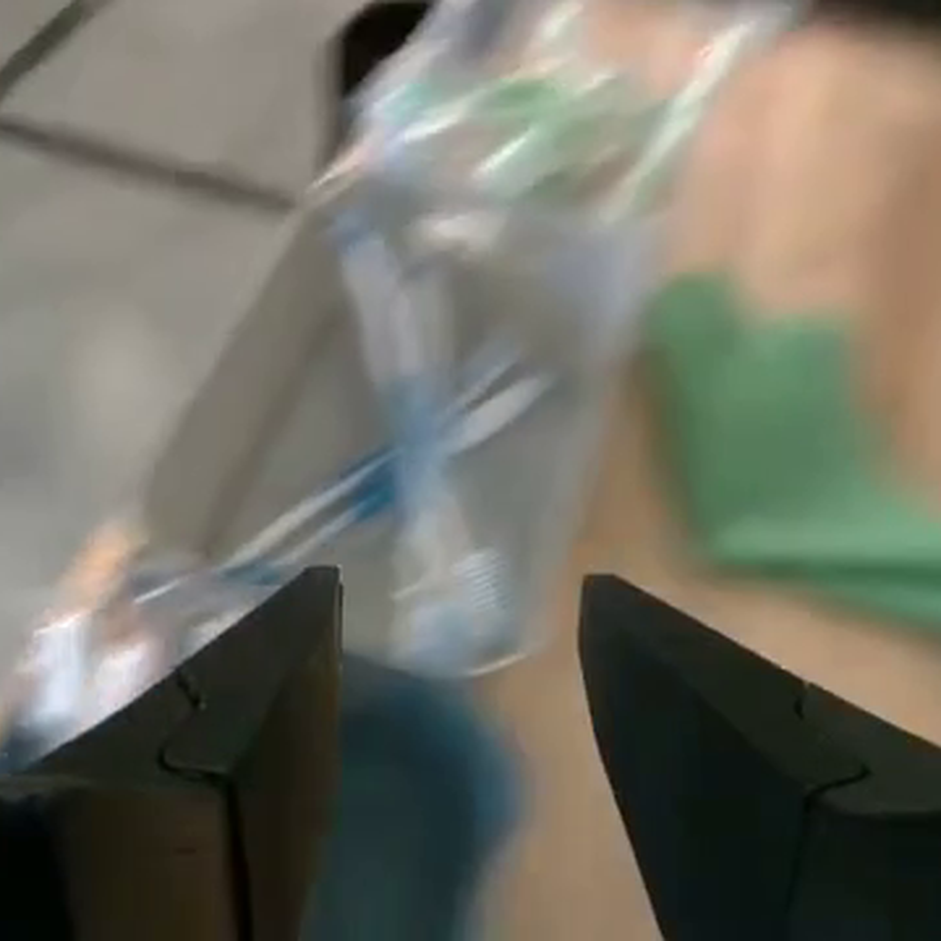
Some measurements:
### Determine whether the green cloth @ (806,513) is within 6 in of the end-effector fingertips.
No.

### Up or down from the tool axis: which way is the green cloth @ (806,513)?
Down.

